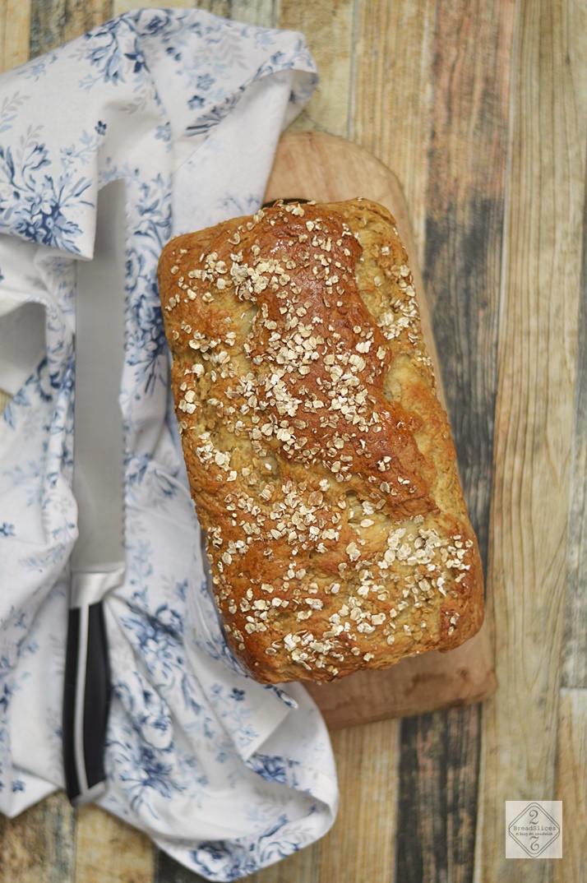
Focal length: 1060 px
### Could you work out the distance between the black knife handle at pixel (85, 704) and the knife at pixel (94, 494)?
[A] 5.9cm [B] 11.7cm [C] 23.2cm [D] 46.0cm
B

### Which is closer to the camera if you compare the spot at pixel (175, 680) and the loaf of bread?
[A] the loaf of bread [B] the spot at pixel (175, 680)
A

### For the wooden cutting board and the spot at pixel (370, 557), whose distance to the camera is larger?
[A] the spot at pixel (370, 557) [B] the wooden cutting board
B

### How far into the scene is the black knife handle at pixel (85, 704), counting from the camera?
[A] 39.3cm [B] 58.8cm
B

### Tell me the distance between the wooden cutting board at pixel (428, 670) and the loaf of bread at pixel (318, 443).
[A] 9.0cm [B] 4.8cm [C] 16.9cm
C

